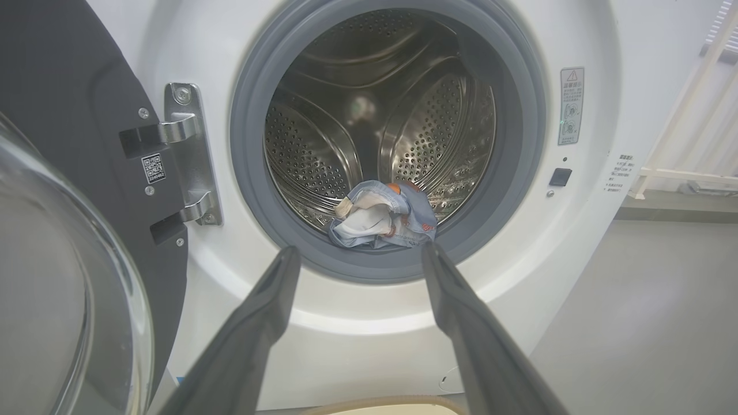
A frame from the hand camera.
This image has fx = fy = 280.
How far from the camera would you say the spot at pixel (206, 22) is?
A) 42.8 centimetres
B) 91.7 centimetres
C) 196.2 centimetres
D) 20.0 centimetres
D) 20.0 centimetres
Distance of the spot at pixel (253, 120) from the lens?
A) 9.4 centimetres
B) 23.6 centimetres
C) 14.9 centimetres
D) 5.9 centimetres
B) 23.6 centimetres
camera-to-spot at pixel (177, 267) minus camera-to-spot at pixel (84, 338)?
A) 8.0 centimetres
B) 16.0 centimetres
A) 8.0 centimetres
